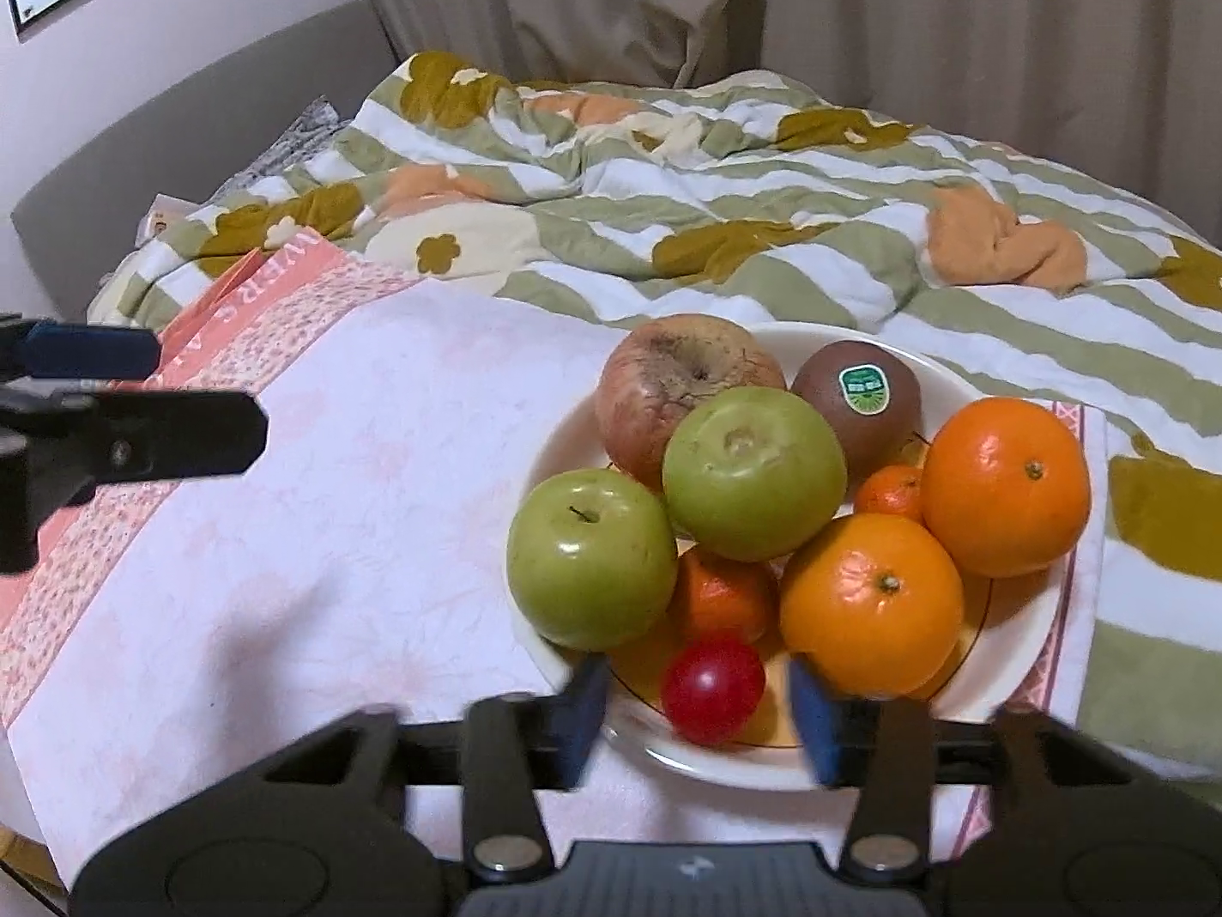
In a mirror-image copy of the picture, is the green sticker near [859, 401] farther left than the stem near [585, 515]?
Yes
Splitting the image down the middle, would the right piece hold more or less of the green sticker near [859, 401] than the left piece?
More
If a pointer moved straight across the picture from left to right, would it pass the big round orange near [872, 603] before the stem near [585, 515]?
No
